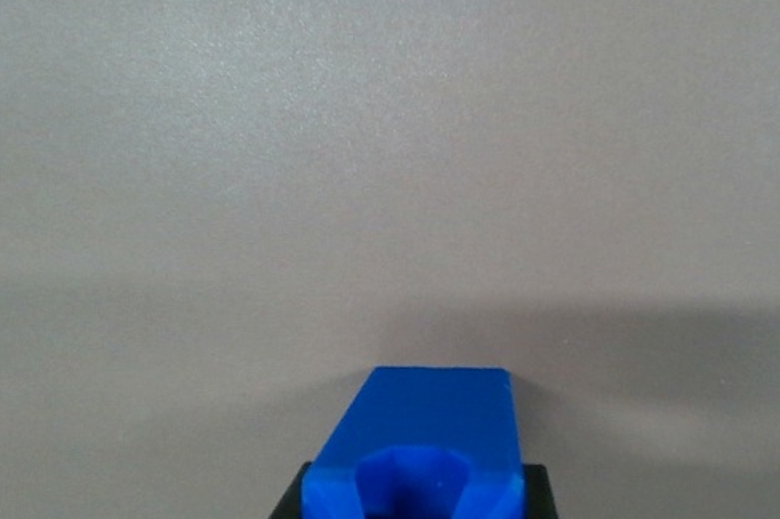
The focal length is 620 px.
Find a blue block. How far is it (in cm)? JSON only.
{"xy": [411, 489], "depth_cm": 13.8}
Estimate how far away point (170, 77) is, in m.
0.196
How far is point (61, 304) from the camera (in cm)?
20.6
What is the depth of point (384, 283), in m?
0.201
